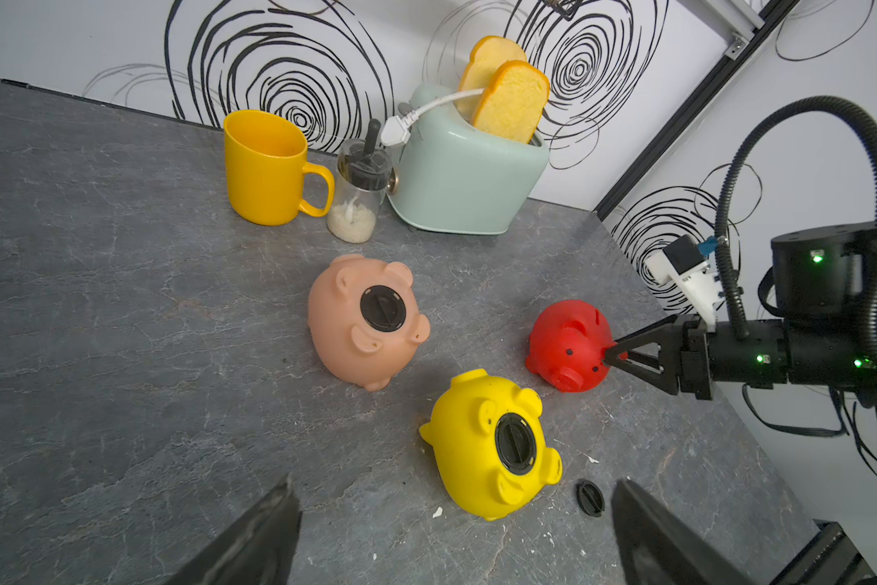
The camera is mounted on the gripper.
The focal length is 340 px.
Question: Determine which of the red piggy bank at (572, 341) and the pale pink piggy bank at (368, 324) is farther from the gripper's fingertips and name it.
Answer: The red piggy bank.

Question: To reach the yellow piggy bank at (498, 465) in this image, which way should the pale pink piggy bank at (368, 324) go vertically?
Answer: Down.

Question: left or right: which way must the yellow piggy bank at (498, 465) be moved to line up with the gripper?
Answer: Left.

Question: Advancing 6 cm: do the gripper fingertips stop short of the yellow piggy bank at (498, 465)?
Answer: Yes.

